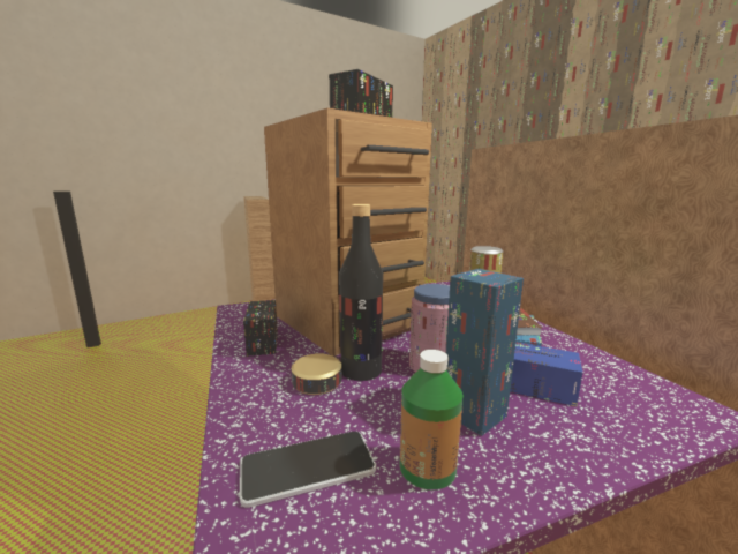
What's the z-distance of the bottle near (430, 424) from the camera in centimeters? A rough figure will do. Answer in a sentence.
By my estimate, the bottle near (430, 424) is 39 cm from the camera.
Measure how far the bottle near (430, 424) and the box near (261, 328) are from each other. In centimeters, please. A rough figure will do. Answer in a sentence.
The bottle near (430, 424) and the box near (261, 328) are 43 cm apart.
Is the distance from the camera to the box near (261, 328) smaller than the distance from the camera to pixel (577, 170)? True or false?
True.
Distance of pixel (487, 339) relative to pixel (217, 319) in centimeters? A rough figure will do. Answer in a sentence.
From pixel (217, 319) to pixel (487, 339) it is 70 cm.
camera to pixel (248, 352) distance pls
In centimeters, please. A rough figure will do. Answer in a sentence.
Relative to the camera, pixel (248, 352) sits at a depth of 71 cm.
